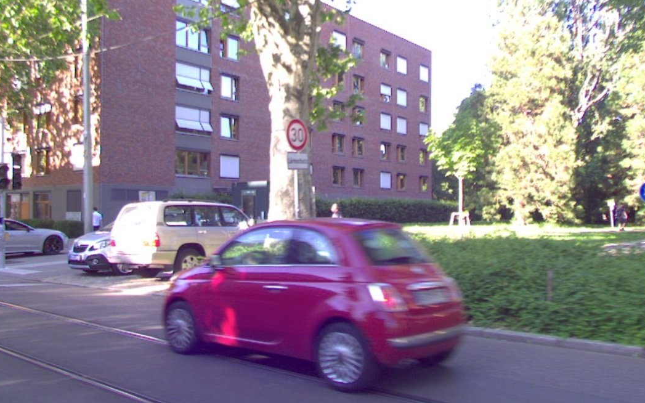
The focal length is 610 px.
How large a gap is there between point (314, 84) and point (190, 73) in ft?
106

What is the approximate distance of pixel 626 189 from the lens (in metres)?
46.4

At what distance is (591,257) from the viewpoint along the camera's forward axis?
986 cm

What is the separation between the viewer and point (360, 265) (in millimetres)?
5296

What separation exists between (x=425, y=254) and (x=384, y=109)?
200ft

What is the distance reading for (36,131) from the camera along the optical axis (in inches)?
1713

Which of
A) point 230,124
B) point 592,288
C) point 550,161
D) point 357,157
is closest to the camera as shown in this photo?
point 592,288

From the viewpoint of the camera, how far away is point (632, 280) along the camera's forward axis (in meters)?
8.38

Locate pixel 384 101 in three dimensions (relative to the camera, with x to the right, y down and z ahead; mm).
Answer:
(6607, -10278, 64967)

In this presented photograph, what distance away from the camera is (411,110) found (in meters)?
69.4

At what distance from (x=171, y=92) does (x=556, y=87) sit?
26069mm

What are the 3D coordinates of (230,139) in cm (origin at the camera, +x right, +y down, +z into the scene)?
(-703, -465, 4750)

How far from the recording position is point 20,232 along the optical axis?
2226cm

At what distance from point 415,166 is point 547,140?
30455mm

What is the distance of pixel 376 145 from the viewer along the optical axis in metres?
63.6

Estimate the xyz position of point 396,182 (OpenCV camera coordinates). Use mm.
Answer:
(8088, -2058, 66920)

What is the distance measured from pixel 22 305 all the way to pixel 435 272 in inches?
318

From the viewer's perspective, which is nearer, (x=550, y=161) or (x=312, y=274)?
(x=312, y=274)

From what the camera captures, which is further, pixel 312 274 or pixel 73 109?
pixel 73 109

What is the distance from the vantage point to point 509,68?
1630 inches

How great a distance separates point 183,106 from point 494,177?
2225cm

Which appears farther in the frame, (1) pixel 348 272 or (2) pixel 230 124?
(2) pixel 230 124

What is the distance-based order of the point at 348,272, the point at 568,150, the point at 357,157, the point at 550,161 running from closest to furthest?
the point at 348,272
the point at 568,150
the point at 550,161
the point at 357,157
